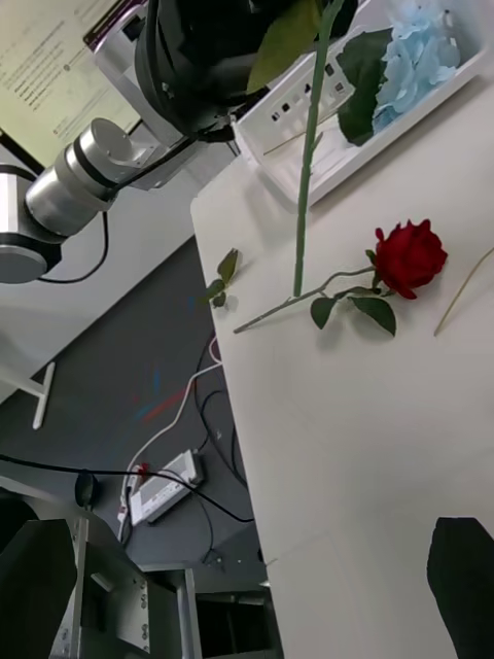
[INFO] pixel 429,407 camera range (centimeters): 37.8
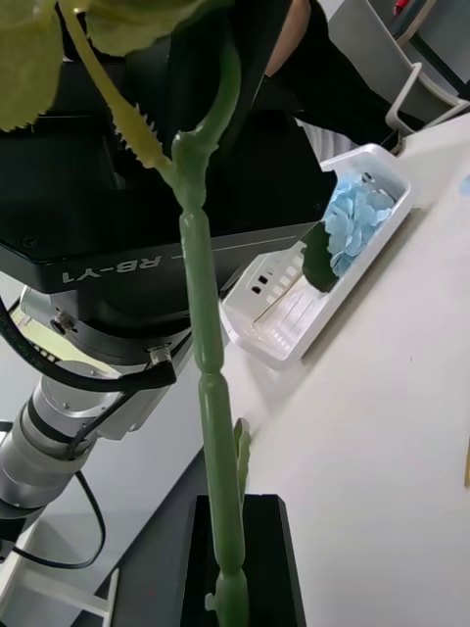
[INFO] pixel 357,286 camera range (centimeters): 61.6
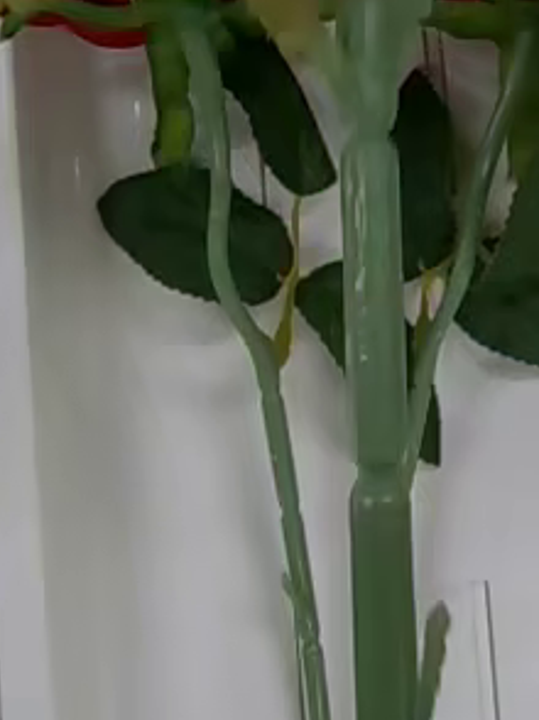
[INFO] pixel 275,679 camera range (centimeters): 25.5
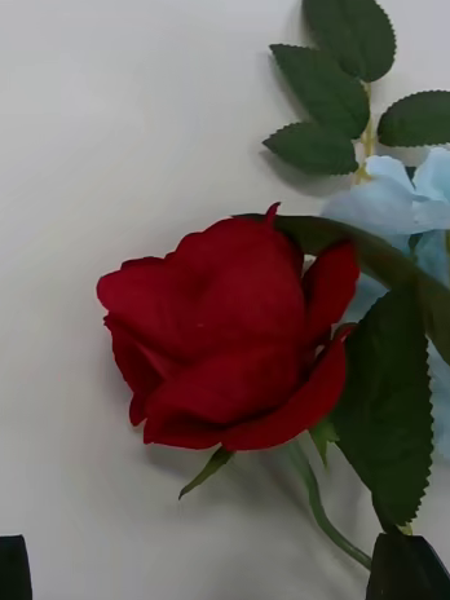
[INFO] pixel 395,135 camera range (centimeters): 25.7
